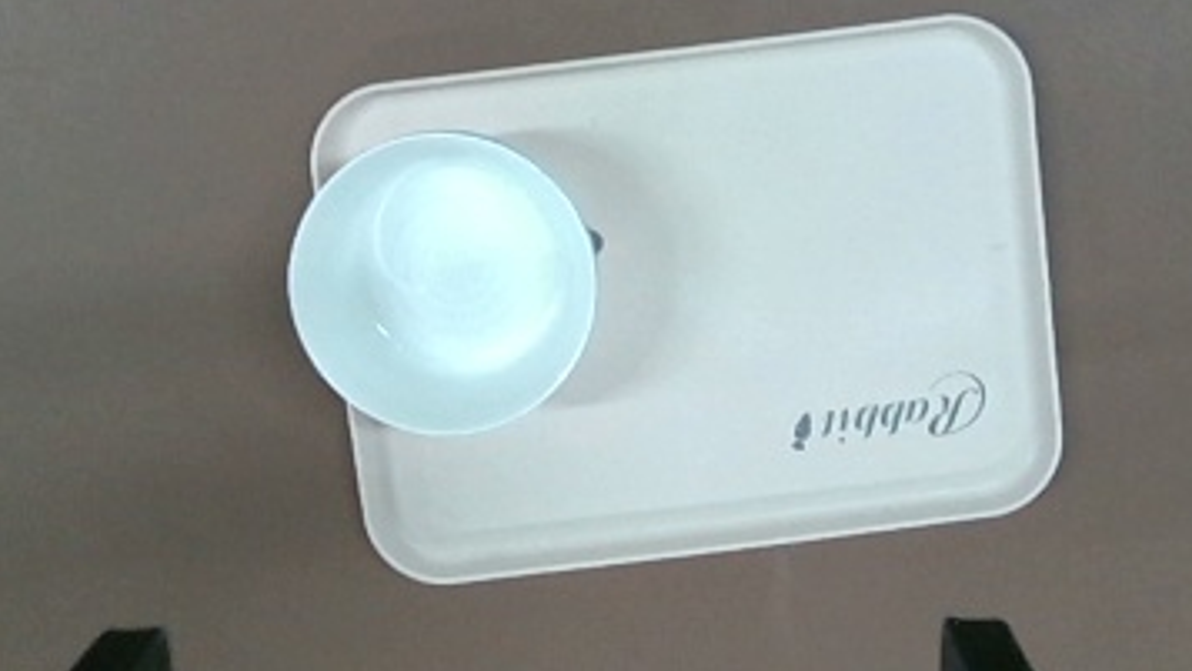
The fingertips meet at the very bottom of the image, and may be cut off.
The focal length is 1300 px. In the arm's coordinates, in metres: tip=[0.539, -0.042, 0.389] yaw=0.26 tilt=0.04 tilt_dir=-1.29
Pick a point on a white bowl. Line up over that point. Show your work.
White bowl: pixel (445, 262)
Where the gripper would land: (620, 190)
Gap right in the picture: about -0.073 m
Gap up in the picture: about -0.027 m
Picture right, in the arm's axes = (cos(yaw), sin(yaw)) = (cos(0.26), sin(0.26)) = (0.966, 0.257)
Picture up, in the arm's axes = (-sin(yaw), cos(yaw)) = (-0.257, 0.966)
Move = gap right * picture right + gap up * picture up = -0.073 * (0.966, 0.257) + (-0.027) * (-0.257, 0.966) = (-0.064, -0.045) m
Target = tip + move = (0.539, -0.042) + (-0.064, -0.045) = (0.475, -0.087) m
Length of the move = sqrt((-0.064)^2 + (-0.045)^2) = 0.078 m
Lined up already (within 0.02 m)? 0.078 >= 0.02, so no
